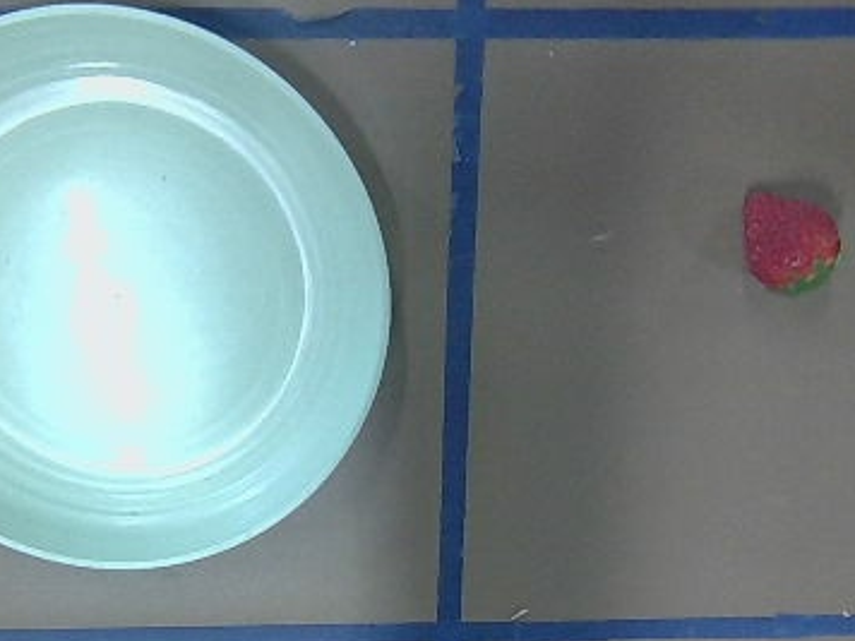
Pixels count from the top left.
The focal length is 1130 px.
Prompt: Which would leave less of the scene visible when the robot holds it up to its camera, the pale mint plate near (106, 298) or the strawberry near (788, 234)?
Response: The pale mint plate.

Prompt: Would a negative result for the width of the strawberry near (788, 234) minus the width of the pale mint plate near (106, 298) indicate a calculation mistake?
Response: No.

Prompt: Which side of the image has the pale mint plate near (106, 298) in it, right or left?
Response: Left.

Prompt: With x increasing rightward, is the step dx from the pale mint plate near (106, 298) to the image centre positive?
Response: Yes.

